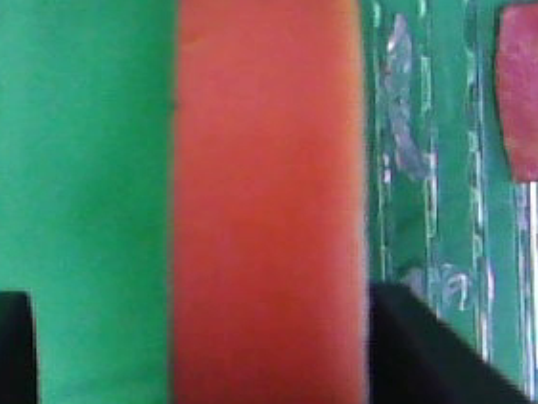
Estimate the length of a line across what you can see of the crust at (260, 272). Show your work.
Actual size ~ 2.0 cm
Edge pixels: (169, 272), (364, 272)
Size in pixels = 364 - 169 = 195 px
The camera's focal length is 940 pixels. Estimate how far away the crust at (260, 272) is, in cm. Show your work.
Distance = focal length * actual size / size in pixels = 940 * 2.0 / 195 = 9.6 cm
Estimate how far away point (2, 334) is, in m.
0.102
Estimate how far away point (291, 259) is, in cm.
9.5
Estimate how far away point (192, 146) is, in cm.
9.5
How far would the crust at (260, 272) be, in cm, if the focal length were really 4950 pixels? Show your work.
Distance = focal length * actual size / size in pixels = 4950 * 2.0 / 195 = 50.8 cm
